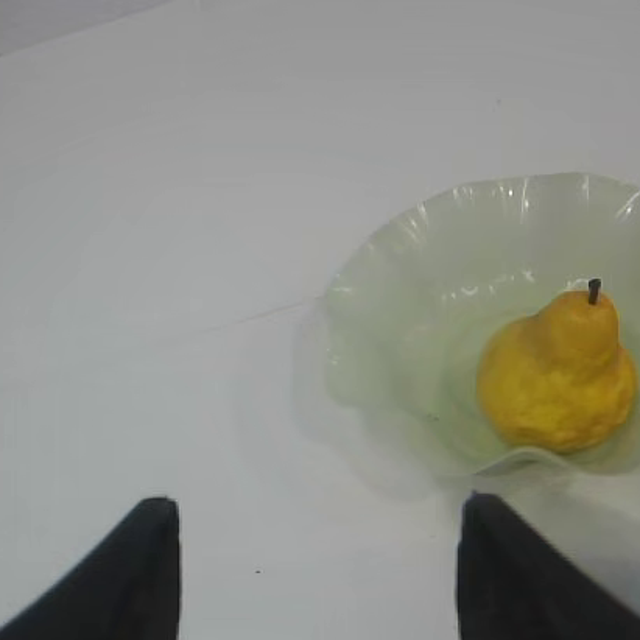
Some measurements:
the yellow-orange pear how wide
Answer in centimetres. Round it. Digits only.

7

Depth reading at the yellow-orange pear, in centimetres? Round it. Digits only.

35

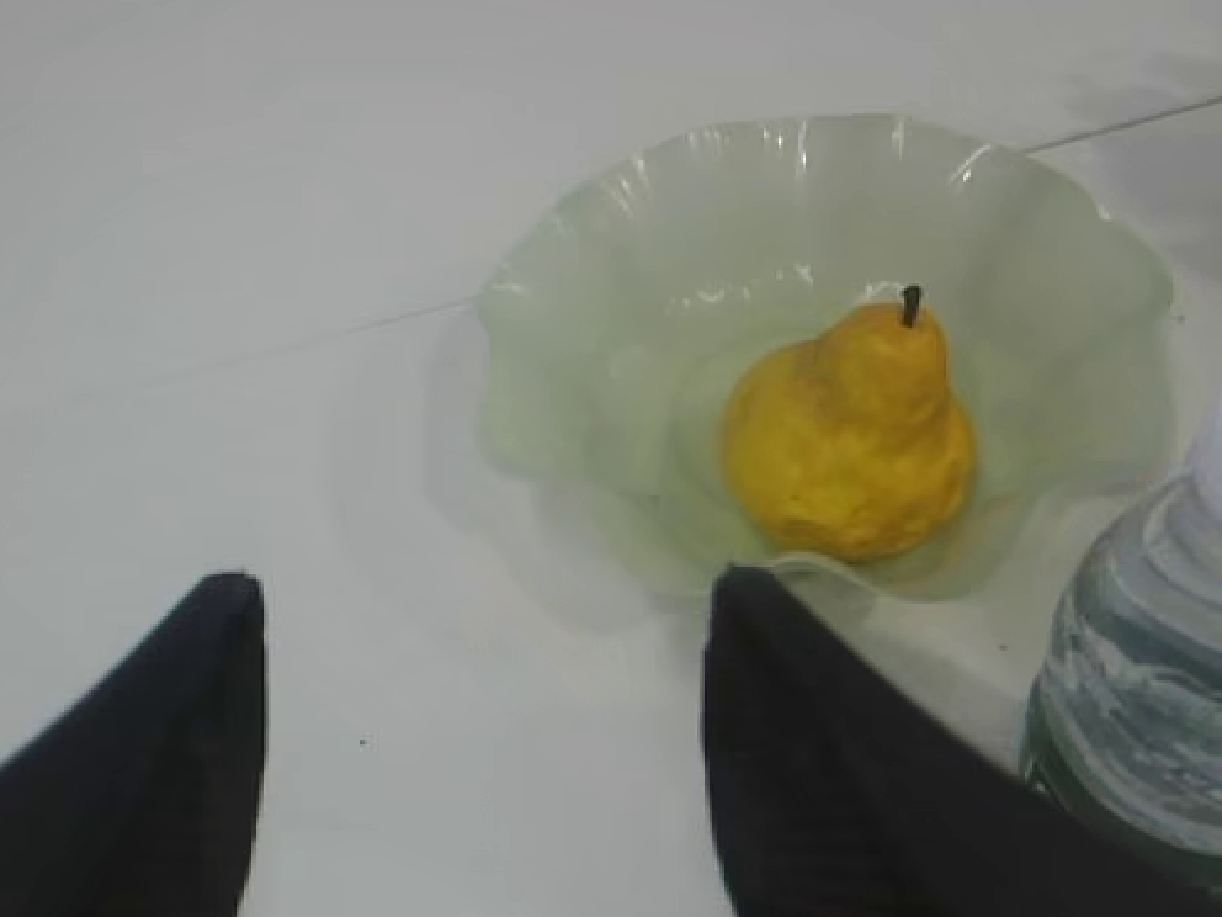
the pear how wide
Answer in centimetres. Round it. Digits only.

7

Depth reading at the plate, in centimetres? Round it. Digits only.

46

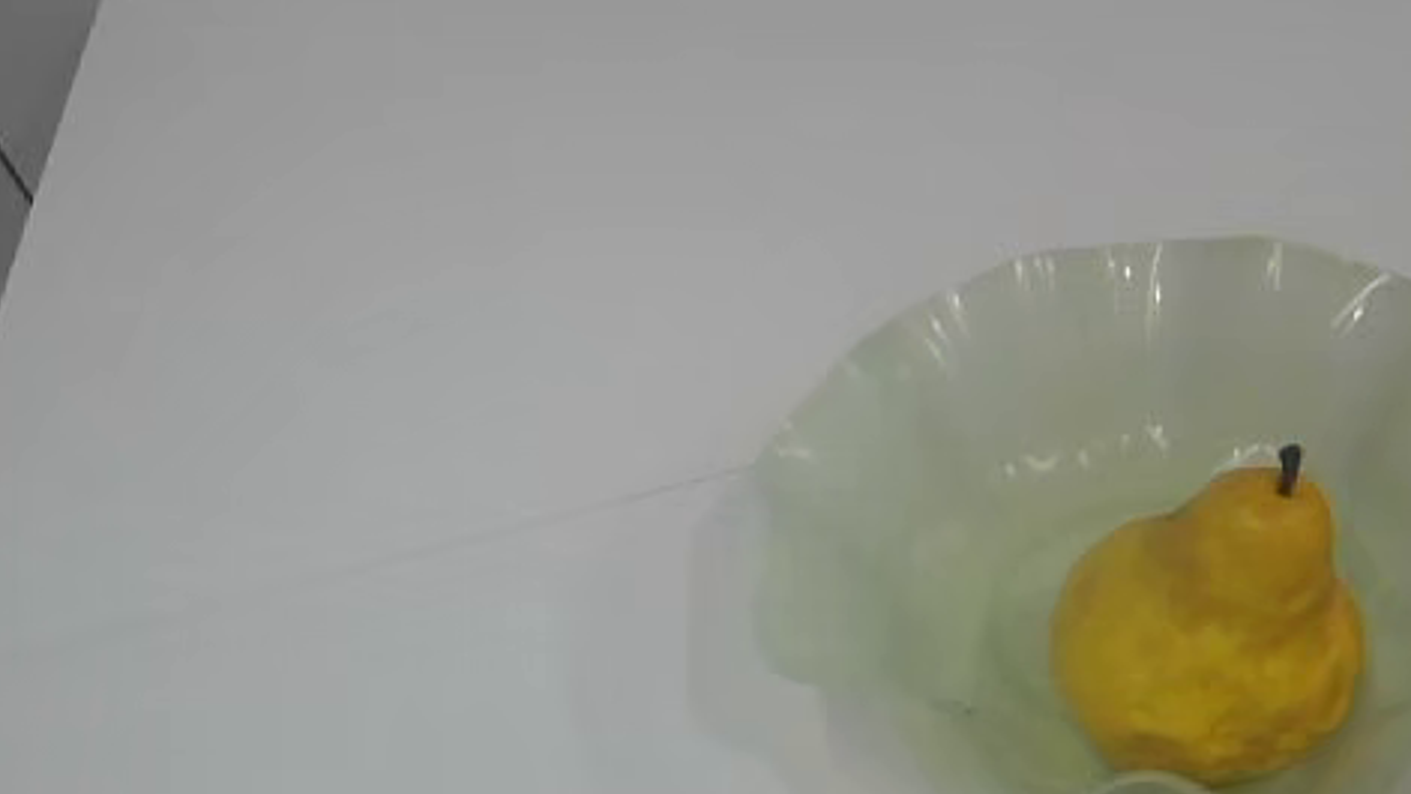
Depth reading at the pale green plate, in centimetres? Round it. Digits only.

45

